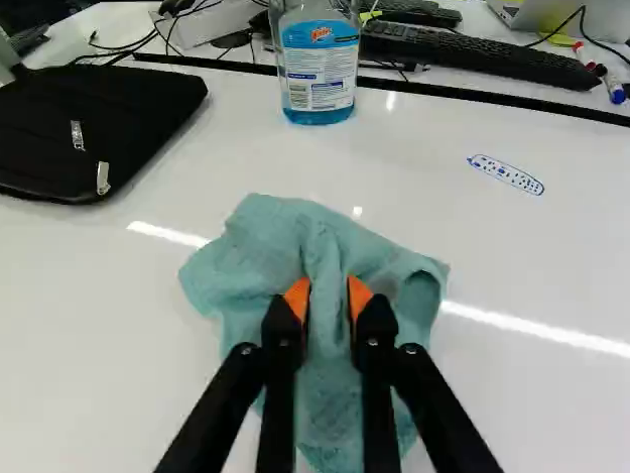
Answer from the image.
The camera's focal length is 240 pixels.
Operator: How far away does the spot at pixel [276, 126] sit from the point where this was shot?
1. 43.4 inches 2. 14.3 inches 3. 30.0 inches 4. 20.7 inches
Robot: 2
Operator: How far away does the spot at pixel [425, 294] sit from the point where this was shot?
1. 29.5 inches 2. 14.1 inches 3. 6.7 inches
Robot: 3
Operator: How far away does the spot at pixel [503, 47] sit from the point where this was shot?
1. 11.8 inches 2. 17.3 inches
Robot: 2
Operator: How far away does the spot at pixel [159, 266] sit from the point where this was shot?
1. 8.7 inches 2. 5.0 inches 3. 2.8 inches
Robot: 1
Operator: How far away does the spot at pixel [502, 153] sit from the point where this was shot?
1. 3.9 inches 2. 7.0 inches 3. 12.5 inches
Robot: 3
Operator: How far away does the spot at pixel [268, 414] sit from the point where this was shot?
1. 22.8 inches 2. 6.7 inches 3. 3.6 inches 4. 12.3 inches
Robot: 3
